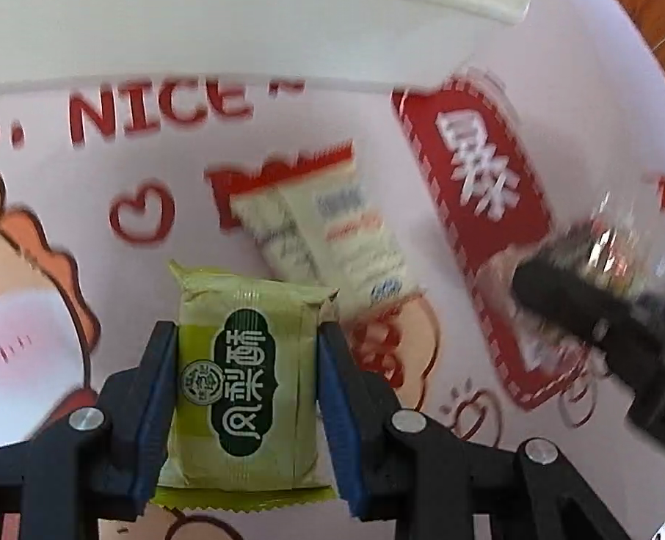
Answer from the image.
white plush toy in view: no
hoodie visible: no
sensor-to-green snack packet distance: 11.1 cm
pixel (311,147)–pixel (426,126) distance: 7.7 cm
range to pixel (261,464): 10.9 cm
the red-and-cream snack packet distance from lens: 19.3 cm
